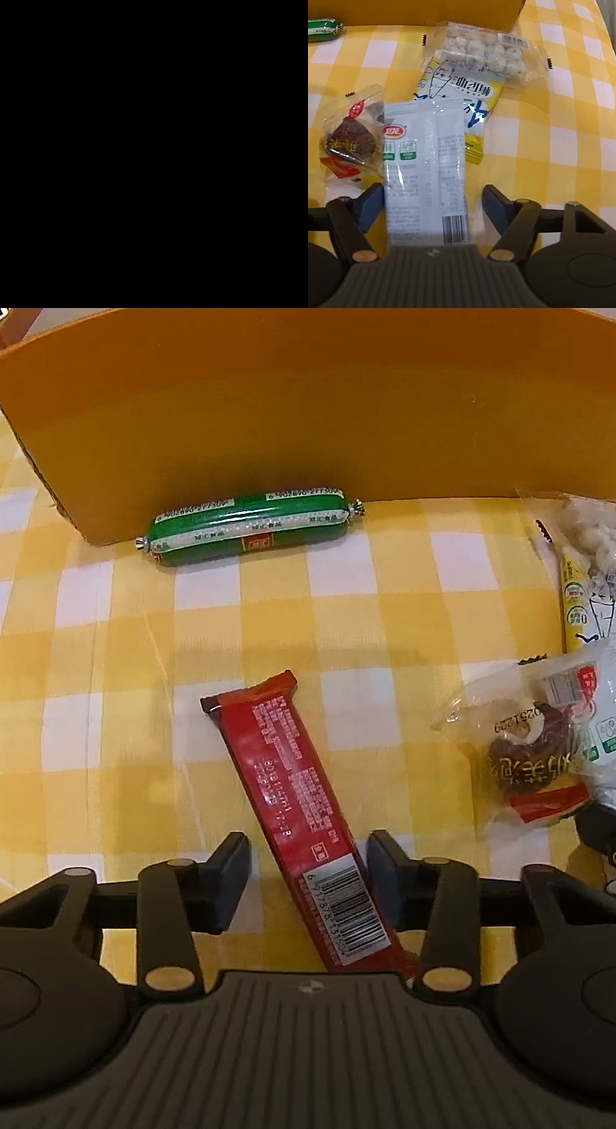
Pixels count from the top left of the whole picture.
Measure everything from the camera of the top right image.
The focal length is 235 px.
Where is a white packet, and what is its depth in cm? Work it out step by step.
Position in the image: (424, 170)
Endpoints: (383, 174), (464, 171)
Size in pixels = √((464 − 383)² + (174 − 171)²) = 81 px
Physical size ≈ 5.4 cm
Distance from the camera = focal length × physical size ÷ size in pixels = 235 × 5.4 ÷ 81 = 15.7 cm
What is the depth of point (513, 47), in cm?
18.0
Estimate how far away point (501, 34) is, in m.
0.187
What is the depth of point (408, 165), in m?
0.155
